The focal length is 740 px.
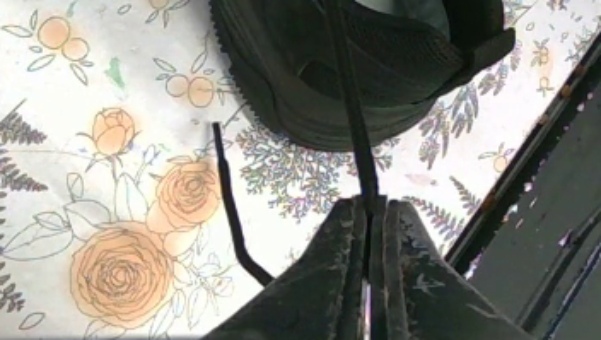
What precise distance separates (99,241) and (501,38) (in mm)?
176

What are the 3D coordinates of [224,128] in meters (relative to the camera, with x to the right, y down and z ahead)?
(-0.032, -0.018, 0.320)

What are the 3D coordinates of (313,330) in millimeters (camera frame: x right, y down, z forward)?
(2, 17, 81)

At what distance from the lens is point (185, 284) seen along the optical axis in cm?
31.5

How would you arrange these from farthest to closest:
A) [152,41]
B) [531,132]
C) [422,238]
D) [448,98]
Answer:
[531,132], [448,98], [152,41], [422,238]

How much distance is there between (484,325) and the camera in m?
0.081

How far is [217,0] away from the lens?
0.305 m

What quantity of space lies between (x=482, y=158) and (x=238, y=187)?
0.127 m

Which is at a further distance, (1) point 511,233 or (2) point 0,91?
(1) point 511,233

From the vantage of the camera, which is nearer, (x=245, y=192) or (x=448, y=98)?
(x=245, y=192)

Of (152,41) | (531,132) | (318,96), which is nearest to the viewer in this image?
(318,96)

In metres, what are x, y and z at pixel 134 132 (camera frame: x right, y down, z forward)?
(-0.066, -0.016, 0.307)

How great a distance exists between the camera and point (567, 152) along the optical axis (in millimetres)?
383

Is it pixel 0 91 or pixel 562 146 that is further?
pixel 562 146

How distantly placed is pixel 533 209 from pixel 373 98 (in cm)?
15.2

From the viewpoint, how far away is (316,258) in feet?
0.348

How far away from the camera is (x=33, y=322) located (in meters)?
0.295

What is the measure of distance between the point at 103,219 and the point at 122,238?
0.41 inches

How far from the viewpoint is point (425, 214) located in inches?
13.94

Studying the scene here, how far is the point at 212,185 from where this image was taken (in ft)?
1.045

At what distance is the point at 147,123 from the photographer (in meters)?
0.309

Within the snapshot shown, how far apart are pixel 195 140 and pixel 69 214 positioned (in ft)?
0.186

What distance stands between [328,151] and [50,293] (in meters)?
0.126
